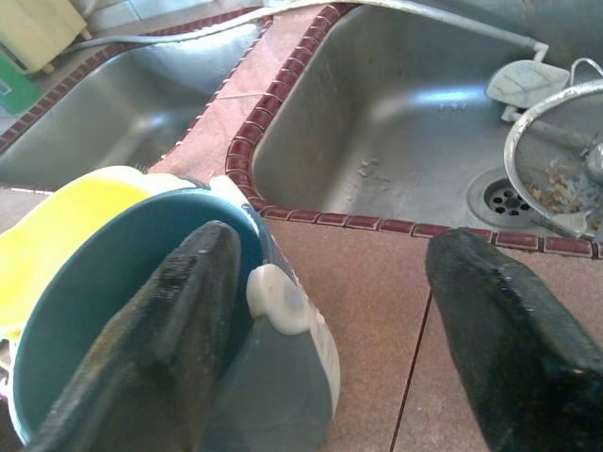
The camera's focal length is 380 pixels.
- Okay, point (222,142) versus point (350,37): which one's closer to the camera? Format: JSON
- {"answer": "point (222,142)"}
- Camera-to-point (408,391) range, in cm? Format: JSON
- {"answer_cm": 15.3}
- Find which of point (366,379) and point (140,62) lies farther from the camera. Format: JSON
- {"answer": "point (140,62)"}
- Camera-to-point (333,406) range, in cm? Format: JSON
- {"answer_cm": 14.9}
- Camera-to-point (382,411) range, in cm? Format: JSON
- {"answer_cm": 15.2}
